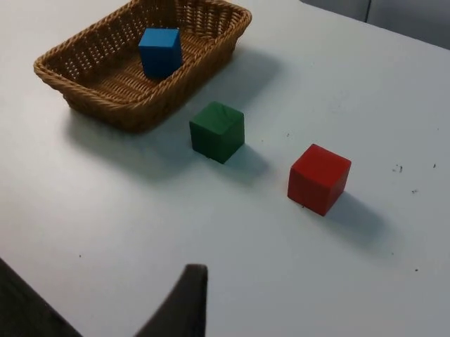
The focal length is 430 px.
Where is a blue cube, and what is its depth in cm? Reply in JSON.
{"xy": [159, 45], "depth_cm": 61.8}
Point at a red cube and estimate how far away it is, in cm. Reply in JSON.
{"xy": [319, 173], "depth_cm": 46.4}
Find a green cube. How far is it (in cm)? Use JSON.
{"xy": [218, 137], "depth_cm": 51.4}
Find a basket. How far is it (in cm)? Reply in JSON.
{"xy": [94, 68], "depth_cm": 66.5}
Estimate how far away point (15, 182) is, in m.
0.538
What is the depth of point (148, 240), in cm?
47.4
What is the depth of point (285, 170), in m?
0.538
